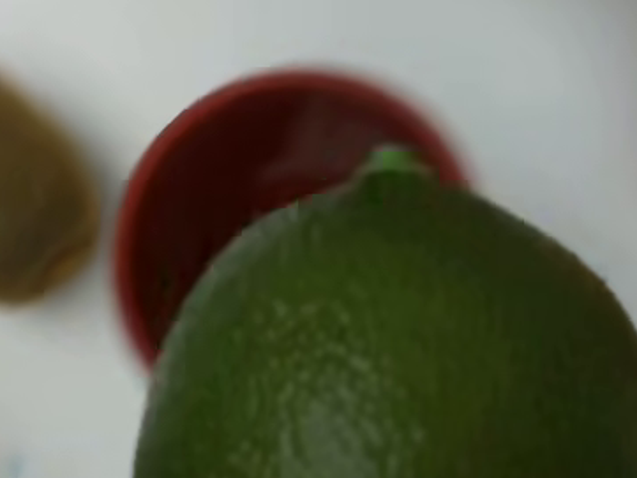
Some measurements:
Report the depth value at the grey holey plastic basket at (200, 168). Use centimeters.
Not found.
Is point (101, 200) further away from the camera than the green fruit at (410, 452)?
Yes.
